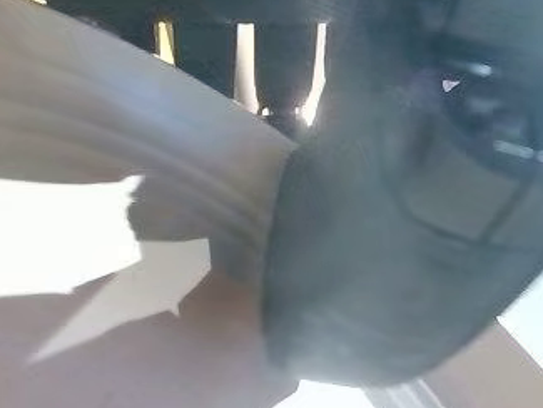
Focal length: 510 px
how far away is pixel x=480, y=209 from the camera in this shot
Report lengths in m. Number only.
0.047
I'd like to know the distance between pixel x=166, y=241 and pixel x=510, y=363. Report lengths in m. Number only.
0.055
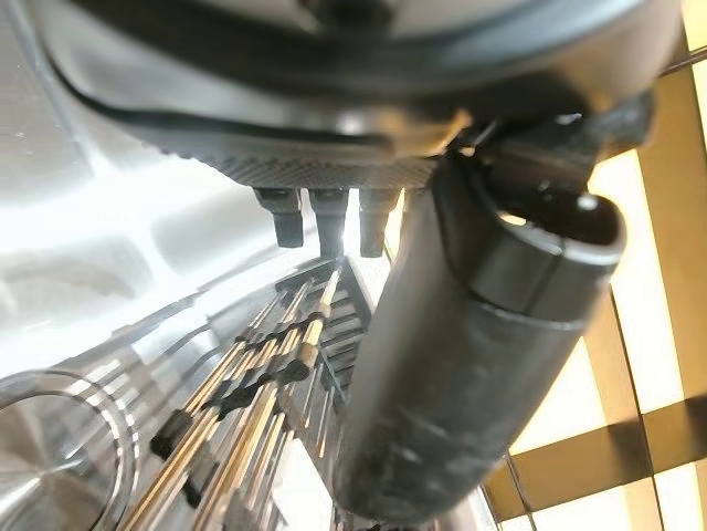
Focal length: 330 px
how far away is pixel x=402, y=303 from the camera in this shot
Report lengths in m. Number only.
0.060
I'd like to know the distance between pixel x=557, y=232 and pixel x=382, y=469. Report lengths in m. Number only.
0.060
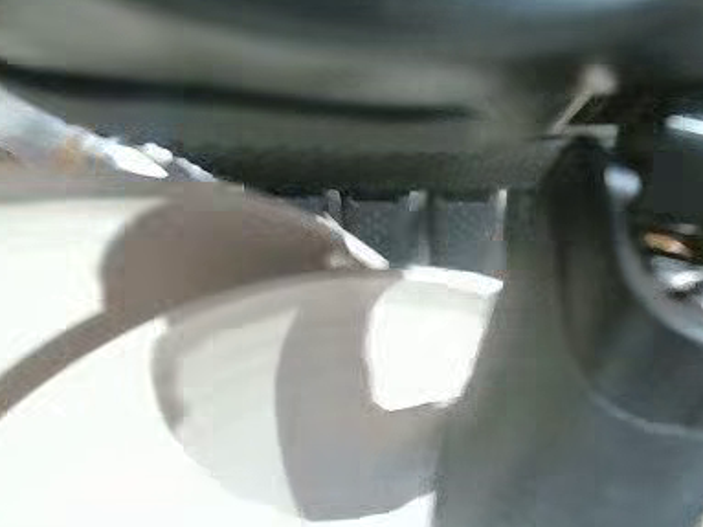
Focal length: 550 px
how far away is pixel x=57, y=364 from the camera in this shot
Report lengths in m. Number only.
0.126
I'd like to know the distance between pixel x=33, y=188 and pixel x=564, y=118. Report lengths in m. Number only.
0.114
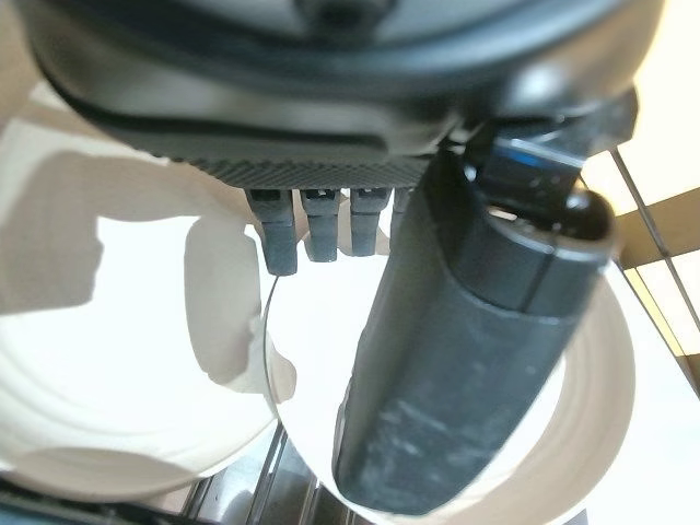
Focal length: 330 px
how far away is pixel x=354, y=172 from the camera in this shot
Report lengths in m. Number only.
0.071
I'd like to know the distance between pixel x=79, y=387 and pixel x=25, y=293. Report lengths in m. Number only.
0.037
